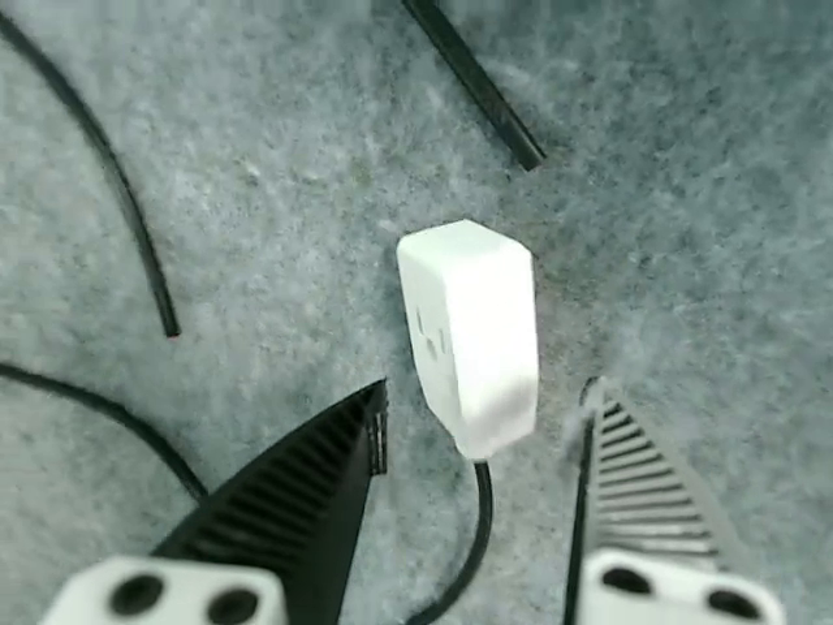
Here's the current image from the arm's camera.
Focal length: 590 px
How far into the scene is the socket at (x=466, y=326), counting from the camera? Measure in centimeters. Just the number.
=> 11.8
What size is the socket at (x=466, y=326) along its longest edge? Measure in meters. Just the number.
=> 0.054
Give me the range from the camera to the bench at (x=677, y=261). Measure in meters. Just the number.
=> 0.142
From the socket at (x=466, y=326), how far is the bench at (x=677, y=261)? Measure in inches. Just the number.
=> 2.3
